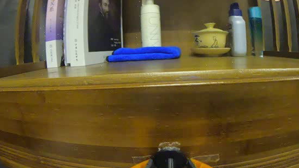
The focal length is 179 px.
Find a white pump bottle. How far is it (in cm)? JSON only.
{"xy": [150, 18], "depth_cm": 34.8}
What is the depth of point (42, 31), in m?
0.28
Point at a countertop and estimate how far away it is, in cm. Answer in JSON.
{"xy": [171, 73], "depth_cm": 13.5}
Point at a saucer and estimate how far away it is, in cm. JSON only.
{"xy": [211, 52], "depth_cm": 35.2}
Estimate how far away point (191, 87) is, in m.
0.13
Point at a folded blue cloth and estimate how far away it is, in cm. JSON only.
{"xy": [144, 53], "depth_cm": 32.4}
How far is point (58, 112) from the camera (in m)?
0.14
